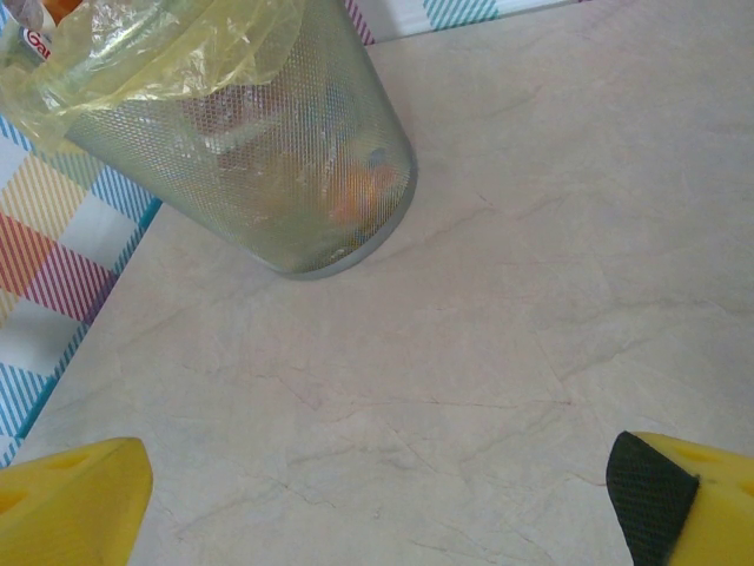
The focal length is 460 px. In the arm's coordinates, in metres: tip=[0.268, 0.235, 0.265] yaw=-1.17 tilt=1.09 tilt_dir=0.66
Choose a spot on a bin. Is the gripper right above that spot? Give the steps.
Bin: at (272, 177)
Where the gripper would land: (558, 539)
Gap right in the image ≈ -0.137 m
Gap up in the image ≈ 0.238 m
Image right, in the arm's axes = (cos(yaw), sin(yaw)) = (cos(-1.17), sin(-1.17)) = (0.390, -0.921)
Image up, in the arm's axes = (-sin(yaw), cos(yaw)) = (0.921, 0.390)
Move = gap right * image right + gap up * image up = -0.137 * (0.390, -0.921) + 0.238 * (0.921, 0.390) = (0.166, 0.219) m
New position = tip + move = (0.268, 0.235) + (0.166, 0.219) = (0.434, 0.454) m
Length of the move = sqrt(0.166^2 + 0.219^2) = 0.275 m
Lined up (within 0.02 m)? 0.275 >= 0.02, so no
